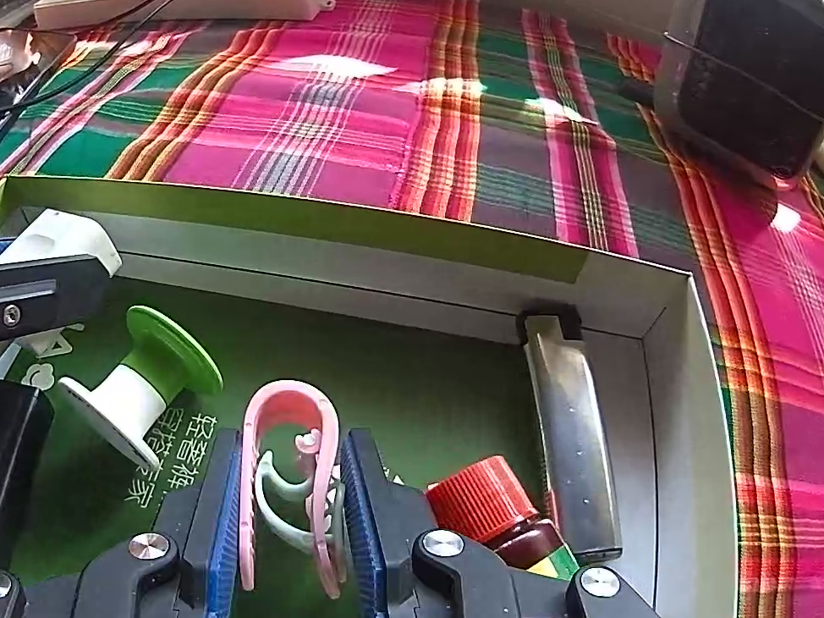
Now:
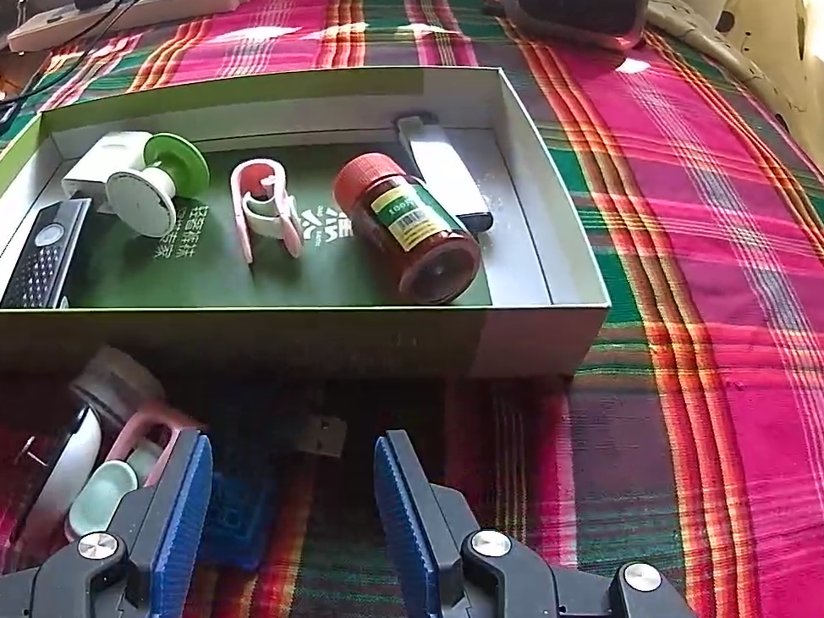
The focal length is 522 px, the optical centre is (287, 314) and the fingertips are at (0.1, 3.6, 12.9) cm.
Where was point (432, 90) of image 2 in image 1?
[589, 281]
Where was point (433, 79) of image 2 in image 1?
[596, 267]
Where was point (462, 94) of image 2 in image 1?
[628, 294]
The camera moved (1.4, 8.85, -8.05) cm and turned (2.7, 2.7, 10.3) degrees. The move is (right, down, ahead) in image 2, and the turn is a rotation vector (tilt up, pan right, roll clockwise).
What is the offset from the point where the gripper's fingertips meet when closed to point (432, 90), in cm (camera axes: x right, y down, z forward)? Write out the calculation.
Match in image 1: (589, 281)
Lens distortion: too large to triangulate
Estimated depth ≈ 22.7 cm
Right of the camera ≈ 7.0 cm
Down from the camera ≈ -10.8 cm
Offset = (right, down, depth) − fingertips = (7.0, -10.8, 22.7) − (0.1, 3.6, 12.9) = (6.9, -14.4, 9.8) cm
If I closed now, would that point be between the fingertips? no
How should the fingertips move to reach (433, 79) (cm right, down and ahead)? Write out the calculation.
Match in image 1: (596, 267)
Lens distortion: too large to triangulate
Estimated depth ≈ 22.3 cm
Right of the camera ≈ 6.9 cm
Down from the camera ≈ -11.2 cm
Offset = (right, down, depth) − fingertips = (6.9, -11.2, 22.3) − (0.1, 3.6, 12.9) = (6.8, -14.8, 9.4) cm
If I closed now, would that point be between the fingertips? no
